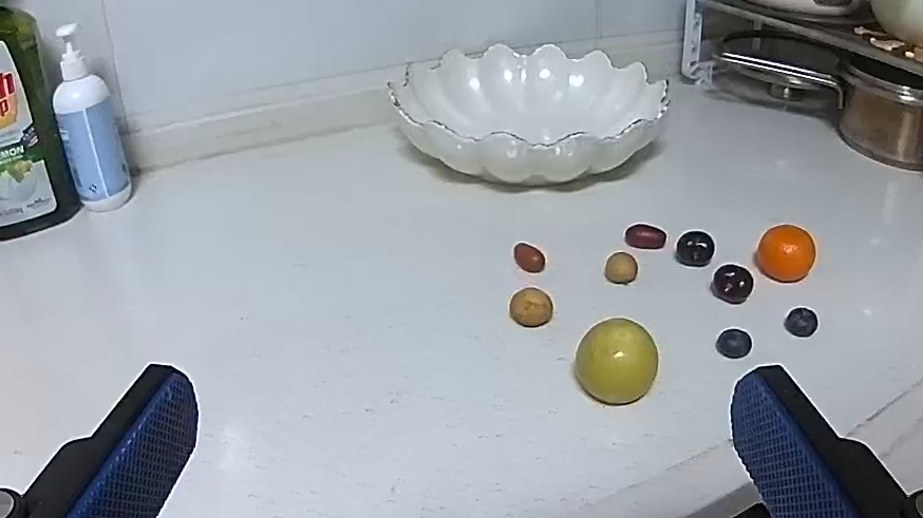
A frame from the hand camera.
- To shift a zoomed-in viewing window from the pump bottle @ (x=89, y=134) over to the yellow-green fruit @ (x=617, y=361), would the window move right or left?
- Right.
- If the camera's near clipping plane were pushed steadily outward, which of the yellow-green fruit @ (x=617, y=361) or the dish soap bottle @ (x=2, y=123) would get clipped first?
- The yellow-green fruit.
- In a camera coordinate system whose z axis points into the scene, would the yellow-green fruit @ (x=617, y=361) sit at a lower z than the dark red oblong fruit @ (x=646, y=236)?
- Yes.
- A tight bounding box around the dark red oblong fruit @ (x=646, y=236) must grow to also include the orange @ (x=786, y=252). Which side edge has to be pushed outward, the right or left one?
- Right.
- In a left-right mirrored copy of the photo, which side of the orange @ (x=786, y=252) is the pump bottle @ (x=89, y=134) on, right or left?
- Right.
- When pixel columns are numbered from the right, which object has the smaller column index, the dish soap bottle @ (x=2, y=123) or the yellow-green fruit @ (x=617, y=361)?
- The yellow-green fruit.
